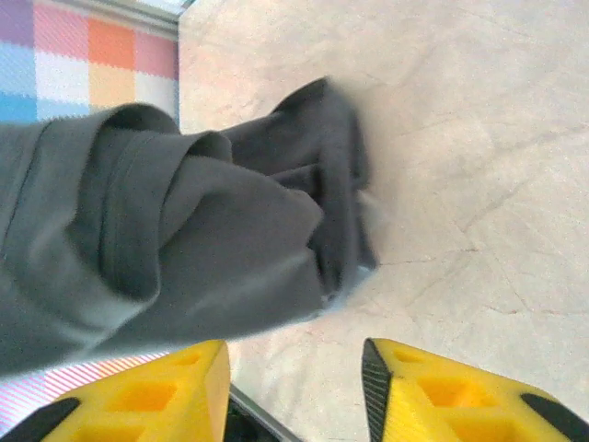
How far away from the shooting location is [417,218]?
1.087 feet

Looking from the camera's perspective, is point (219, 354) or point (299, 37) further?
point (299, 37)

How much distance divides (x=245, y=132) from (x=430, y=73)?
0.225 m

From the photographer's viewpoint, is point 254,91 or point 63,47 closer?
point 254,91

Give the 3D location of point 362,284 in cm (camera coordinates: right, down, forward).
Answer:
(7.7, 6.7, 38.5)

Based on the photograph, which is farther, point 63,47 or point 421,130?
point 63,47

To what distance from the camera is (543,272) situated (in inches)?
10.00

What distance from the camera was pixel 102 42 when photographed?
727mm

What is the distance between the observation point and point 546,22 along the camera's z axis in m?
0.249

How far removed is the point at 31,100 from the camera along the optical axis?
65.7 centimetres

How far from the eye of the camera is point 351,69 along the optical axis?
1.276ft

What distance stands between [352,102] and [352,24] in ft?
0.276

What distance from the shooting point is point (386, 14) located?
35.2 cm

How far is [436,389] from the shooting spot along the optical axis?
0.072 m

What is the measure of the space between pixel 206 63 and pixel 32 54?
12.57 inches

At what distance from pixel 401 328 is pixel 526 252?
0.440 ft

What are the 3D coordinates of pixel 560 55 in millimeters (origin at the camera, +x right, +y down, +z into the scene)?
(183, -113, 243)

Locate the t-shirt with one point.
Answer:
(184, 230)
